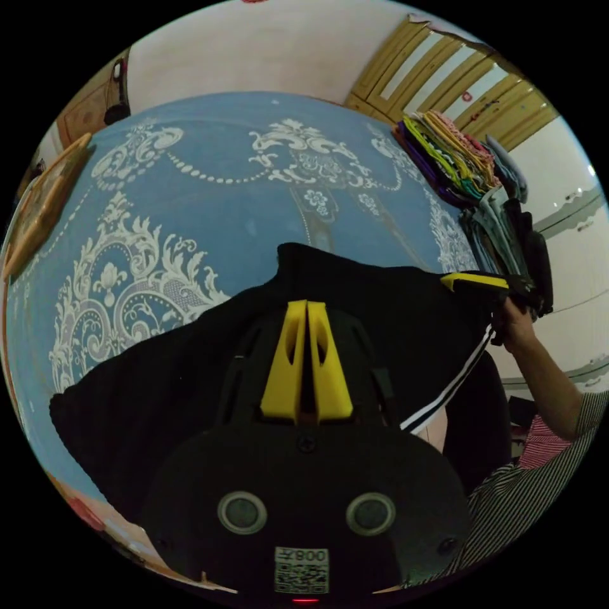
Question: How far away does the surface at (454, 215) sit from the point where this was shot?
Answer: It's 562 mm away.

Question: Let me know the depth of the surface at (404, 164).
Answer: About 513 mm from the camera.

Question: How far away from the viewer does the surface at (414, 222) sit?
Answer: The depth is 412 mm.

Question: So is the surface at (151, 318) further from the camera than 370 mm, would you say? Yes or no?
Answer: no

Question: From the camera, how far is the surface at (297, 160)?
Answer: About 326 mm.

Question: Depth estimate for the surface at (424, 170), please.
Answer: Somewhere near 529 mm.

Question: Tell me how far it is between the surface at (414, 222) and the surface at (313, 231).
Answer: Around 331 mm, point to point.

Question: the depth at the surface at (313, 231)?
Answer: The camera is 296 mm from the surface at (313, 231).

